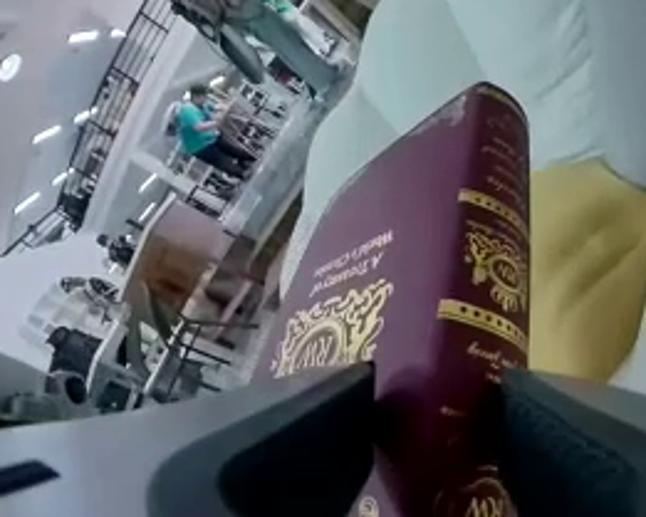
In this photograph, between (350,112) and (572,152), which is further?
(350,112)

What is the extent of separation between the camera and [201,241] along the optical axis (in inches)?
91.59

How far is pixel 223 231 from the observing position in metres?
2.45

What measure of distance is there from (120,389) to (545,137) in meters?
3.32

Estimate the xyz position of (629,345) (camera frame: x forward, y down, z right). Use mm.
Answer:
(248, 86, 247)

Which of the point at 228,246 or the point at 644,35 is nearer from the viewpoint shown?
the point at 644,35

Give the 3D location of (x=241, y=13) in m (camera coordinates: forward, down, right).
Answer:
(2.265, -1.591, -0.639)

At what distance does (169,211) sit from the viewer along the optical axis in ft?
7.34

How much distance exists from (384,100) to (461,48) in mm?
171

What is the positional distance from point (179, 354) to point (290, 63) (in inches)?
79.01

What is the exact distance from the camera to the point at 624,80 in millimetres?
247

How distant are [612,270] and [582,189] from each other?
116 millimetres

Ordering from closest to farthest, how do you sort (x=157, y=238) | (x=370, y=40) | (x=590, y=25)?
1. (x=590, y=25)
2. (x=370, y=40)
3. (x=157, y=238)

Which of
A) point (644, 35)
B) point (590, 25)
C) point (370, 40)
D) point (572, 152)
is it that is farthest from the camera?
point (370, 40)

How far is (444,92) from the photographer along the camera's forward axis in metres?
0.50

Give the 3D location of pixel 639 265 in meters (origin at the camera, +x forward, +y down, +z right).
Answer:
(0.259, 0.019, 0.276)

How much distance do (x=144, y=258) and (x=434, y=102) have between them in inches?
83.21

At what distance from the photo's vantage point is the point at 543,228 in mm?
374

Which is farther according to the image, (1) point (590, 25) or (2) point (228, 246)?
(2) point (228, 246)

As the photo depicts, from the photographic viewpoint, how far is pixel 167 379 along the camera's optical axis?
6.732 ft

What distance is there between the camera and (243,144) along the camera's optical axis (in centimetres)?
516.3

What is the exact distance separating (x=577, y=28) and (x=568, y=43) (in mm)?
22

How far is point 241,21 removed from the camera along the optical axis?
2301 mm
